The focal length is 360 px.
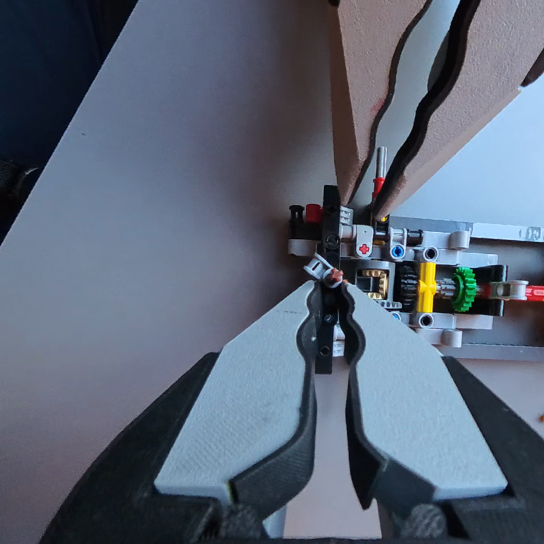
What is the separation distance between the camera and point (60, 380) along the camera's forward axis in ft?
0.646

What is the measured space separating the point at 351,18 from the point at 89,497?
0.440 feet

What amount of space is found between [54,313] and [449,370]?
0.189 metres

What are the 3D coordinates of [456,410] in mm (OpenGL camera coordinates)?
(41, -30, -70)

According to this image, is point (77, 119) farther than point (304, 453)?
Yes

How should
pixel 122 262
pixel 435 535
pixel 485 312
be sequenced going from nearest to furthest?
pixel 435 535
pixel 485 312
pixel 122 262

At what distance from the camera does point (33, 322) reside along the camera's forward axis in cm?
19.8

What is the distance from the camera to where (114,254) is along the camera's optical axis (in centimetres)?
19.7

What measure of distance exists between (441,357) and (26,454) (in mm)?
213

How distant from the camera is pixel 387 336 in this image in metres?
0.097

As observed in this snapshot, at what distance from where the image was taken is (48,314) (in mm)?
198

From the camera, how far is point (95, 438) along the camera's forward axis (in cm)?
19.5

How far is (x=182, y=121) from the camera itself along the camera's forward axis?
0.197 metres

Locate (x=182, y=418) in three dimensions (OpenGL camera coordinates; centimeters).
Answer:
(-1.9, -3.2, -7.8)

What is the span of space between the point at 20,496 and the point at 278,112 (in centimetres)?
23.6

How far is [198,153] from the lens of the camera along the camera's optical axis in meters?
0.196

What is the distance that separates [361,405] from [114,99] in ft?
0.617

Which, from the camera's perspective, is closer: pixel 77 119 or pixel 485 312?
pixel 485 312

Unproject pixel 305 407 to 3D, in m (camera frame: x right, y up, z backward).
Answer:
(0.008, -0.030, -0.076)

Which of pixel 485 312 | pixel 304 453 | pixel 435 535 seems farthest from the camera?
pixel 485 312

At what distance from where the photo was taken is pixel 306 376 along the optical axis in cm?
8.7

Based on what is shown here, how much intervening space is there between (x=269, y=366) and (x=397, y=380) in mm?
32

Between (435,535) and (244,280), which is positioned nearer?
(435,535)
